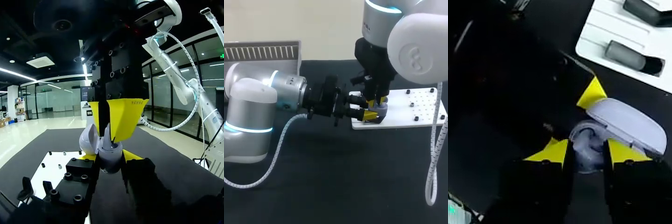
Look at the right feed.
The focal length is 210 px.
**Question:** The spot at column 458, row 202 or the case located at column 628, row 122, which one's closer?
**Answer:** the case located at column 628, row 122

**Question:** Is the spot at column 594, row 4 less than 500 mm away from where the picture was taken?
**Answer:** yes

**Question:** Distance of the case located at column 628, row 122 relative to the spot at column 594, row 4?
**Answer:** ~188 mm

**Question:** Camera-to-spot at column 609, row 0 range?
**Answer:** ~231 mm

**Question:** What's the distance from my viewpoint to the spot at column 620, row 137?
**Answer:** ~115 mm

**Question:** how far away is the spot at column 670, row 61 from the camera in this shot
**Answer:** ~235 mm

